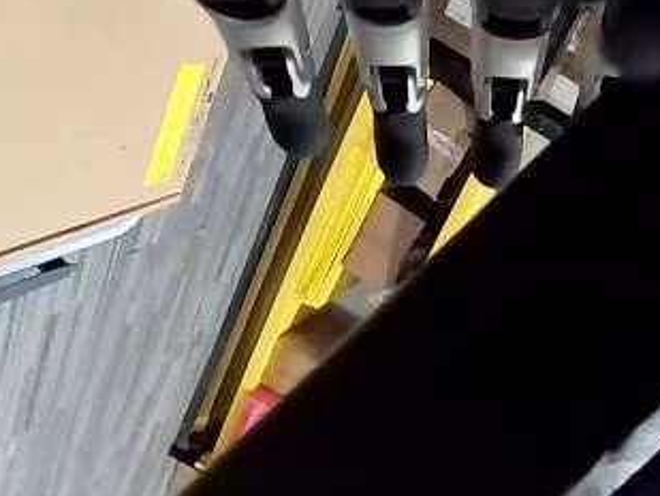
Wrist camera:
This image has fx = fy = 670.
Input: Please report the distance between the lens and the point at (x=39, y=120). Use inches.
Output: 17.8in
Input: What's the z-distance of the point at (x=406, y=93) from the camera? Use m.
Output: 0.182m
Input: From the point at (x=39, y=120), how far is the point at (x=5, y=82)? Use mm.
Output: 39mm
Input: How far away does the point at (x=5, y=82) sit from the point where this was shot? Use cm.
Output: 41.6cm
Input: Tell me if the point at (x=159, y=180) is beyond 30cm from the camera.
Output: yes
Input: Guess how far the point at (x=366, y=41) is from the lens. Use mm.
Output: 165mm
